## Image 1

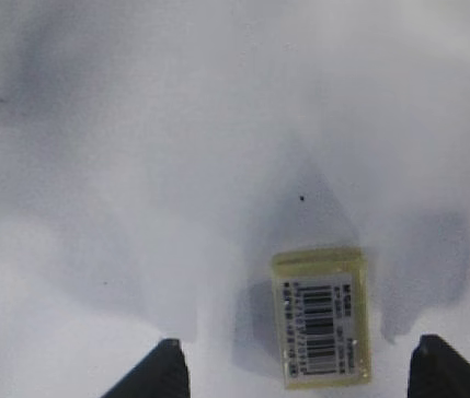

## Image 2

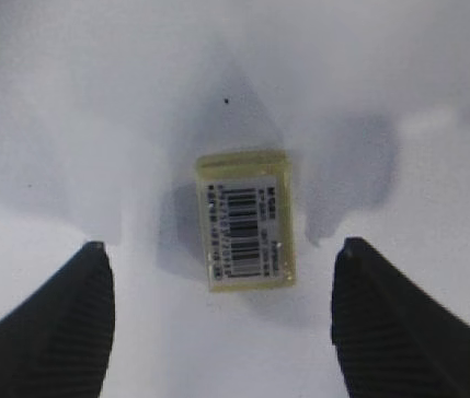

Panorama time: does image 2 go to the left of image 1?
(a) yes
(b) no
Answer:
b
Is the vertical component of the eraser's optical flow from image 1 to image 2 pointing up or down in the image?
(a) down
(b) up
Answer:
b
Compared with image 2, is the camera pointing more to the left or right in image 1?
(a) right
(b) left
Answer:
b
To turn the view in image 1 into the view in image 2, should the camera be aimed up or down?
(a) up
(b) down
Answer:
b
